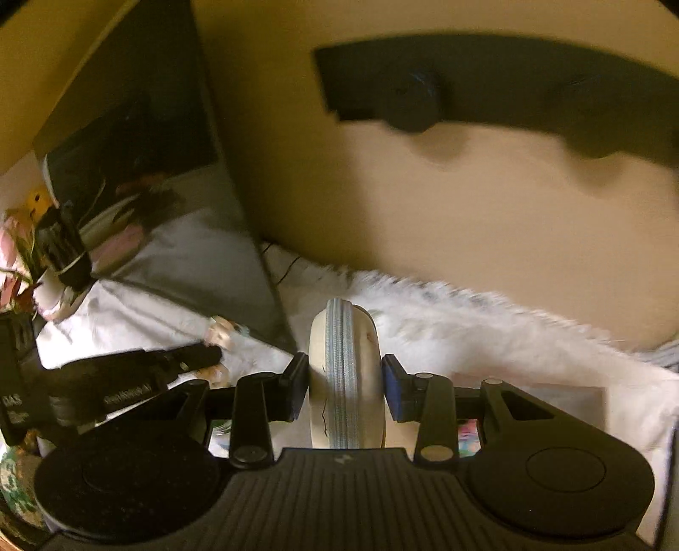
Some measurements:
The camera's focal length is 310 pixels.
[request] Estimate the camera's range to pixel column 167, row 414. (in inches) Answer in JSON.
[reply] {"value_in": 2.7}
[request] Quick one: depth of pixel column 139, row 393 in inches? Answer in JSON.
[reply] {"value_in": 6.0}
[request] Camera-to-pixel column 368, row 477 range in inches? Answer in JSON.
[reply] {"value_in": 2.0}
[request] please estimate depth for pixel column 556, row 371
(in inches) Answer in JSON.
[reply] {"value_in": 12.2}
